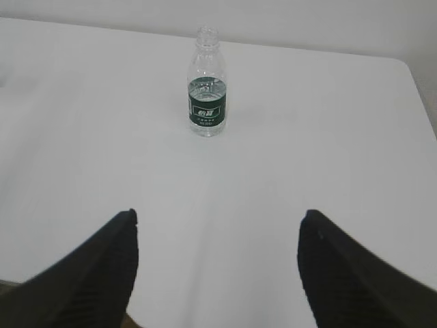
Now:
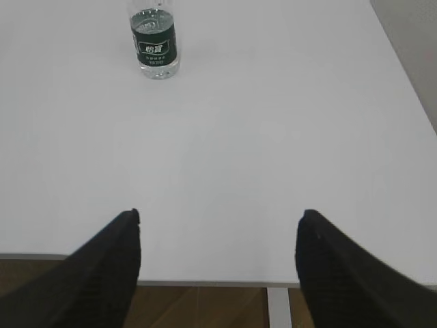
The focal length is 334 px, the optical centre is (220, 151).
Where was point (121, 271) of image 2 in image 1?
on the gripper
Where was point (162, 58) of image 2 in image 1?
[212, 120]
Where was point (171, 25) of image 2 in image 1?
[224, 95]
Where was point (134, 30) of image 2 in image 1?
[191, 96]
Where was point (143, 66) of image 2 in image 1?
[192, 124]
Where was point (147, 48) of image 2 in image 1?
[200, 111]
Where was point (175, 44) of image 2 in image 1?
[224, 109]
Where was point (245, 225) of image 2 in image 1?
[273, 298]
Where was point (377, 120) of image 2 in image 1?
[411, 204]
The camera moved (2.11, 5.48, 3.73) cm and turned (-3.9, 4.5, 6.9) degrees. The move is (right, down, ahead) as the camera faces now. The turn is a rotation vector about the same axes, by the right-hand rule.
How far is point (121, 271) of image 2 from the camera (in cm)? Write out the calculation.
Same point in image 1: it moves with the camera, so can't triangulate
Estimated depth ≈ 9.8 cm
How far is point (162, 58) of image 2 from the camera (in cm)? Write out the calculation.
Same point in image 1: (212, 120)
Lens distortion: small
Corrected for the turn = (212, 120) rotated by (3.9, -4.5, -6.9) degrees = (180, 99)
Shift in y = 99 − 58 = 41 px
Pixels from centre = 99 − 151 = -52 px
Depth = (focal length × move down − pixels from centre × move ahead) / shift = (334 × 5.48 − (-52) × 3.73) / 41 = (1830.32 − (-193.96)) / 41 = 2024.28 / 41 = 49.4 cm
